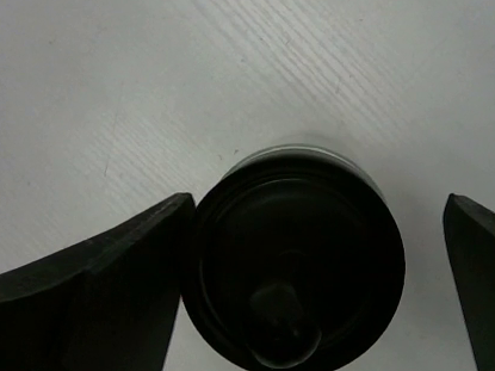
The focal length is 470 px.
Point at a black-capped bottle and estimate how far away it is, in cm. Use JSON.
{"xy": [294, 265], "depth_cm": 11.4}
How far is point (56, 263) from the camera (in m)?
0.09
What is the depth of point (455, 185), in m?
0.23
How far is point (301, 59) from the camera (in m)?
0.23
